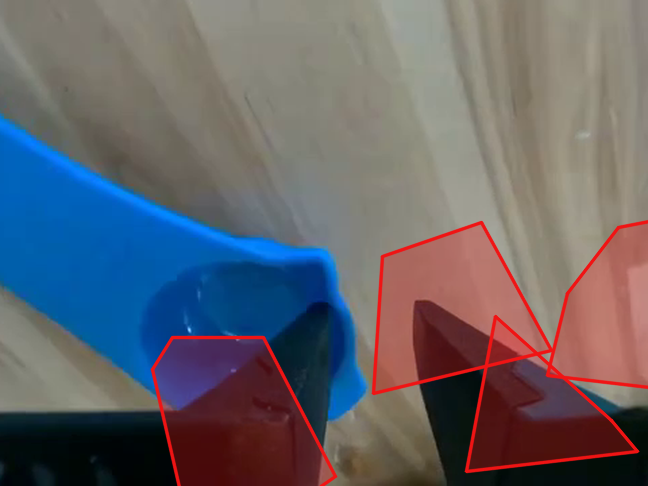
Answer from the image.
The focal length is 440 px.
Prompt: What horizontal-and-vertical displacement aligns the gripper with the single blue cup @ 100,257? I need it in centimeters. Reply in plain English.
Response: Approximately 6.3 cm left and 1.9 cm up.

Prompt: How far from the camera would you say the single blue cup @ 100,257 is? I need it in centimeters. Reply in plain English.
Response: About 9.6 cm.

